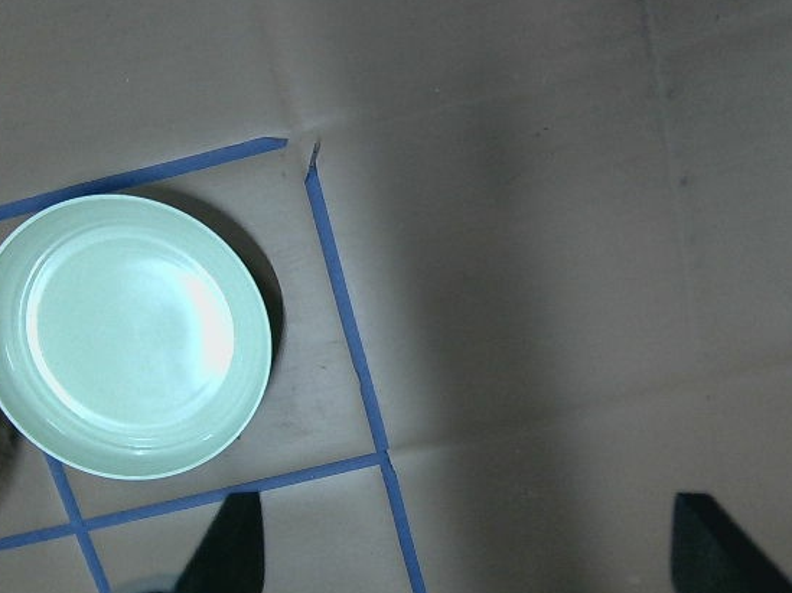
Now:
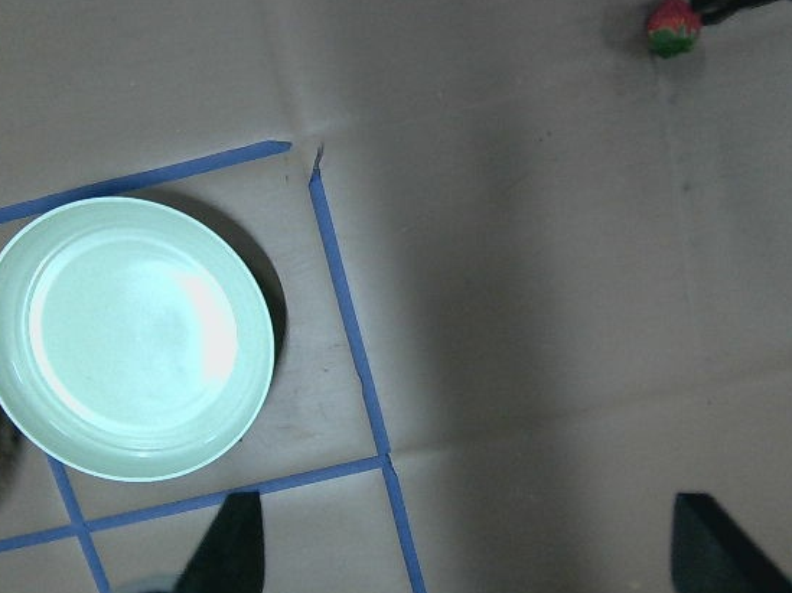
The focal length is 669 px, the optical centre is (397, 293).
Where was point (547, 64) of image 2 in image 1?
[544, 58]
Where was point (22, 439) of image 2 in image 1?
[20, 438]
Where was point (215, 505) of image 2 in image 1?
[214, 503]
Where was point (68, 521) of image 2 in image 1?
[67, 520]
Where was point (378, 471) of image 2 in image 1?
[376, 468]
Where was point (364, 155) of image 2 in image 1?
[360, 151]
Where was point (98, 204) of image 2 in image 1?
[94, 201]
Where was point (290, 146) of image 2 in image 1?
[287, 142]
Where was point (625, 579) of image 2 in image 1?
[625, 575]
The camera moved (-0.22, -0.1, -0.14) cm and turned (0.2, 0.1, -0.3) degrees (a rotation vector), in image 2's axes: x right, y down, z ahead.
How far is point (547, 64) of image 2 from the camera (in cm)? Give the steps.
Match in image 1: (544, 58)
Lens distortion: small
Corrected for the turn = (544, 58) rotated by (-0.2, -0.1, 0.3) degrees = (544, 61)
Shift in x = 544 − 547 = -3 px, too small to triangulate
Depth by eye ≈ 43.9 cm
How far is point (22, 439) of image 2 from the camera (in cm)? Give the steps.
Match in image 1: (20, 438)
Lens distortion: small
Corrected for the turn = (20, 438) rotated by (-0.2, -0.1, 0.3) degrees = (17, 439)
Shift in x = 17 − 22 = -5 px, too small to triangulate
Depth by eye ≈ 48.7 cm
